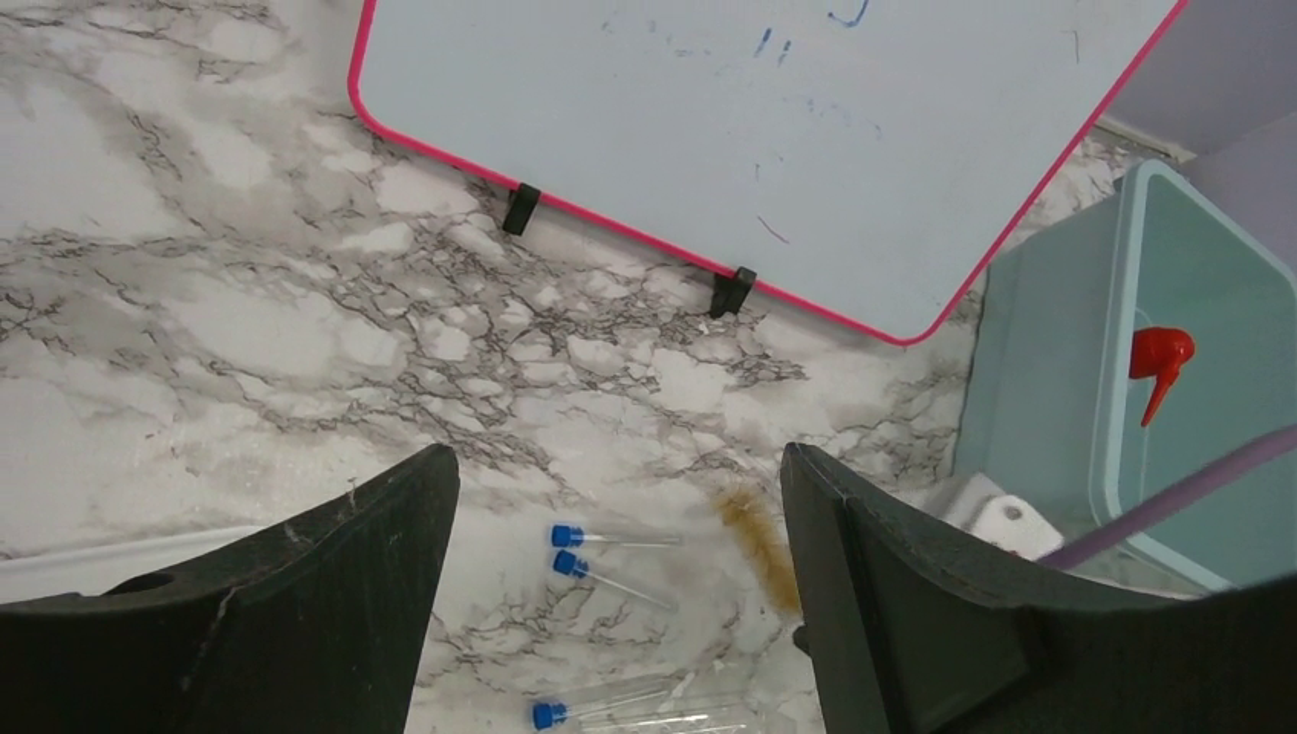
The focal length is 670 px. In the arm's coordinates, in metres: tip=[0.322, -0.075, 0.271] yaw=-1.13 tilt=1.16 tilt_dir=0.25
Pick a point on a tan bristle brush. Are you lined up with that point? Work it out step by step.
Tan bristle brush: at (741, 503)
Going straight down, the gripper lands at: (456, 511)
Offset right in the image ~ 0.186 m
Offset up in the image ~ 0.007 m
Image right, in the arm's axes = (cos(yaw), sin(yaw)) = (cos(-1.13), sin(-1.13)) = (0.427, -0.904)
Image up, in the arm's axes = (-sin(yaw), cos(yaw)) = (0.904, 0.427)
Move = offset right * image right + offset up * image up = 0.186 * (0.427, -0.904) + 0.007 * (0.904, 0.427) = (0.086, -0.165) m
New position = tip + move = (0.322, -0.075) + (0.086, -0.165) = (0.408, -0.240) m
Length of the move = sqrt(0.086**2 + (-0.165)**2) = 0.186 m
Lined up (within 0.02 m)? 0.186 >= 0.02, so no
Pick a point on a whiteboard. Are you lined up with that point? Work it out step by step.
Whiteboard: at (822, 141)
Going straight down, the gripper lands at: (456, 511)
Offset right in the image ~ 0.186 m
Offset up in the image ~ 0.219 m
Image right, in the arm's axes = (cos(yaw), sin(yaw)) = (cos(-1.13), sin(-1.13)) = (0.427, -0.904)
Image up, in the arm's axes = (-sin(yaw), cos(yaw)) = (0.904, 0.427)
Move = offset right * image right + offset up * image up = 0.186 * (0.427, -0.904) + 0.219 * (0.904, 0.427) = (0.277, -0.075) m
New position = tip + move = (0.322, -0.075) + (0.277, -0.075) = (0.599, -0.150) m
Length of the move = sqrt(0.277**2 + (-0.075)**2) = 0.287 m
Lined up (within 0.02 m)? 0.287 >= 0.02, so no
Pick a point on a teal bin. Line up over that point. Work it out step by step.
Teal bin: at (1065, 393)
Going straight down, the gripper lands at: (456, 511)
Offset right in the image ~ 0.382 m
Offset up in the image ~ 0.079 m
Image right, in the arm's axes = (cos(yaw), sin(yaw)) = (cos(-1.13), sin(-1.13)) = (0.427, -0.904)
Image up, in the arm's axes = (-sin(yaw), cos(yaw)) = (0.904, 0.427)
Move = offset right * image right + offset up * image up = 0.382 * (0.427, -0.904) + 0.079 * (0.904, 0.427) = (0.235, -0.312) m
New position = tip + move = (0.322, -0.075) + (0.235, -0.312) = (0.557, -0.387) m
Length of the move = sqrt(0.235**2 + (-0.312)**2) = 0.391 m
Lined up already (within 0.02 m)? 0.391 >= 0.02, so no
